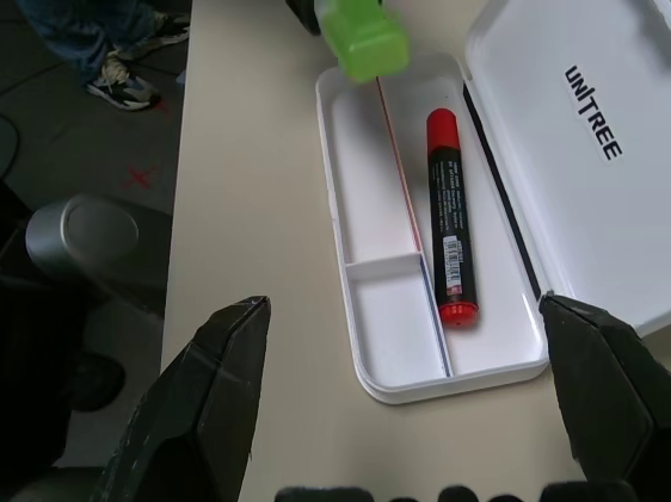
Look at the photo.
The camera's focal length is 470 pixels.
So how far away from us is the red marker seen at 448,228 in this picture?
8.6 in

Looking at the picture, what's the actual width of the red marker seen at 448,228?
0.7 in

